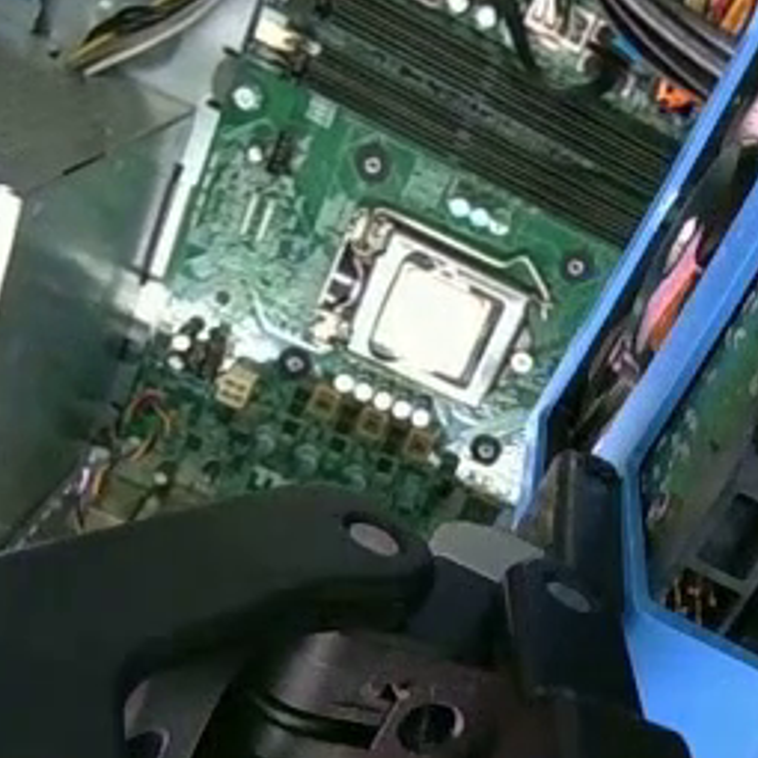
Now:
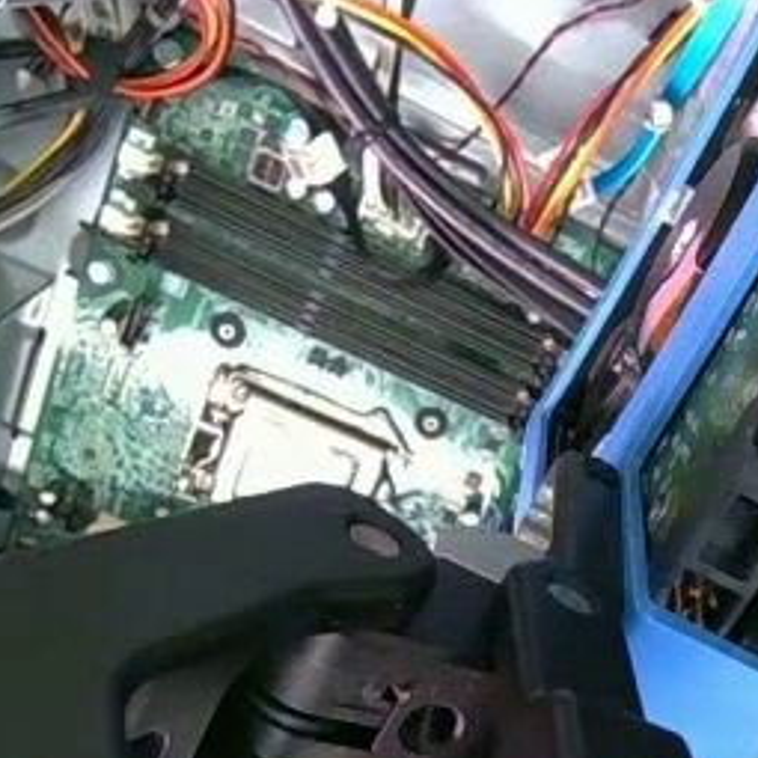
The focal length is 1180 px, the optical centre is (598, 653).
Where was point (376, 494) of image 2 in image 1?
[515, 344]
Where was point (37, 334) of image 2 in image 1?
[174, 170]
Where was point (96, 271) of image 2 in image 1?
[242, 97]
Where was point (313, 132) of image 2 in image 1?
out of view
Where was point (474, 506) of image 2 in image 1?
hidden
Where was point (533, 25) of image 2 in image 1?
out of view
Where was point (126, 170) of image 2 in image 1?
out of view
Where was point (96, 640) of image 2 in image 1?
on the gripper
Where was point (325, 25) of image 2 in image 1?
out of view
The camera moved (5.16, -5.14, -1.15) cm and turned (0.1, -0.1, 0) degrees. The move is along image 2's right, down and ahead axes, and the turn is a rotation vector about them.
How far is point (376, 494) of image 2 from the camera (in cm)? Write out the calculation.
Match in image 1: (515, 344)
Lens distortion: small
Corrected for the turn = (515, 344) rotated by (-0.1, 0.1, 0) degrees = (517, 346)
Parallax in y = 346 - 494 = -148 px
Pixels from centre = 346 - 653 = -307 px
Depth = (focal length × move down - pixels from centre × move ahead) / parallax = (1180 × (-5.14) - (-307) × (-1.15)) / (-148) = (-6065.2 - 353.05) / (-148) = -6418.25 / (-148) = 43.4 cm
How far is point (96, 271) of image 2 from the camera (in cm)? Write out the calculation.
Match in image 1: (242, 97)
Lens distortion: small
Corrected for the turn = (242, 97) rotated by (-0.1, 0.1, 0) degrees = (245, 100)
Parallax in y = 100 - 271 = -171 px
Pixels from centre = 100 - 653 = -553 px
Depth = (focal length × move down - pixels from centre × move ahead) / parallax = (1180 × (-5.14) - (-553) × (-1.15)) / (-171) = (-6065.2 - 635.95) / (-171) = -6701.15 / (-171) = 39.2 cm
